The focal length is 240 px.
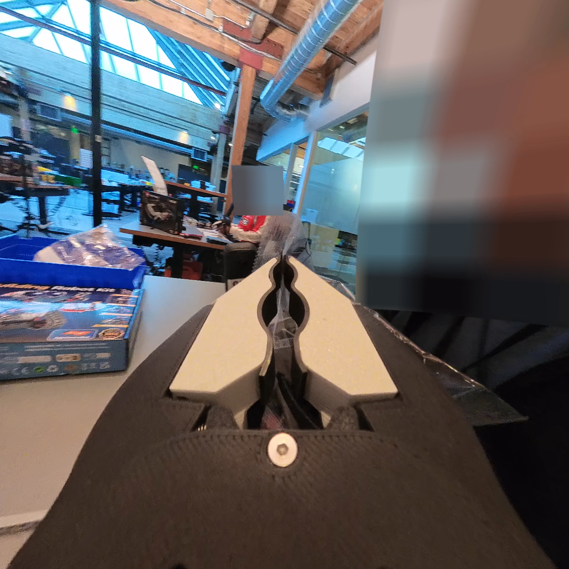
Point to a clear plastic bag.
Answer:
[281,234]

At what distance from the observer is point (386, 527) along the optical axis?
1.56 inches

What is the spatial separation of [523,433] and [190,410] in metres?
0.322

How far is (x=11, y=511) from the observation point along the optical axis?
0.706 feet

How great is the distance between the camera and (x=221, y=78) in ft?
15.543

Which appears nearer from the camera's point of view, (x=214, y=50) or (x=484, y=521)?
(x=484, y=521)

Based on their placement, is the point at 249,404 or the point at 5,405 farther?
the point at 5,405

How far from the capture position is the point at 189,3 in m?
3.128

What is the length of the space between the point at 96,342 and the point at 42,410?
97 millimetres

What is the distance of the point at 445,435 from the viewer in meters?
0.055

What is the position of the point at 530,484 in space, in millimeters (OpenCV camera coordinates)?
(221, 180, 214)

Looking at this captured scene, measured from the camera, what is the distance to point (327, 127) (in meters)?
3.890

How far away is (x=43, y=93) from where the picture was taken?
4.897 m

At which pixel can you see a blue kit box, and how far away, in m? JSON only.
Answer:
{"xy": [61, 326], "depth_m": 0.374}

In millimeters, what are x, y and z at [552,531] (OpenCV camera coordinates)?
(223, 205, 198)

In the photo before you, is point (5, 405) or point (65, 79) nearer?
point (5, 405)

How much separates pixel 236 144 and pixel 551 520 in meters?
4.477

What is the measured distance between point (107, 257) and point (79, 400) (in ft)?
1.394

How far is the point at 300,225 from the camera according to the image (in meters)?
0.148
